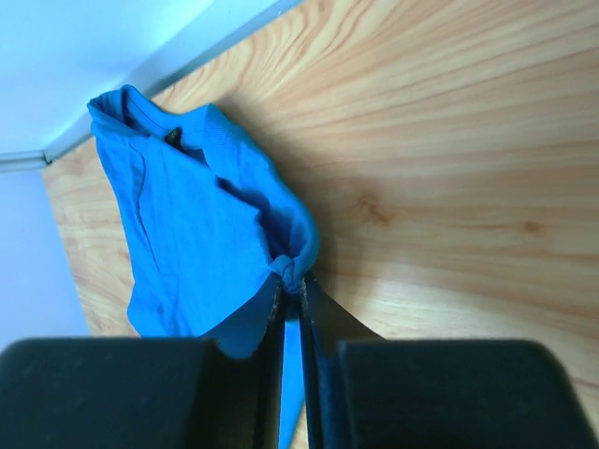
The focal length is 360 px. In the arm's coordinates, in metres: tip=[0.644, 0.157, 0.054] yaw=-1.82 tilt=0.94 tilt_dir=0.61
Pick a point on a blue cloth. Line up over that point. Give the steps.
Blue cloth: at (212, 222)
Spot straight below the gripper: (338, 253)
Gap right in the image ≈ -0.085 m
Gap up in the image ≈ -0.001 m
Image right, in the arm's axes = (cos(yaw), sin(yaw)) = (cos(-1.82), sin(-1.82)) = (-0.247, -0.969)
Image up, in the arm's axes = (-sin(yaw), cos(yaw)) = (0.969, -0.247)
Move = gap right · image right + gap up · image up = -0.085 · (-0.247, -0.969) + (-0.001) · (0.969, -0.247) = (0.020, 0.083) m
Goal = tip + move = (0.644, 0.157) + (0.020, 0.083) = (0.664, 0.240) m
Length of the move = √(0.020² + 0.083²) = 0.085 m
Lined up already (within 0.02 m)? 0.085 ≥ 0.02, so no
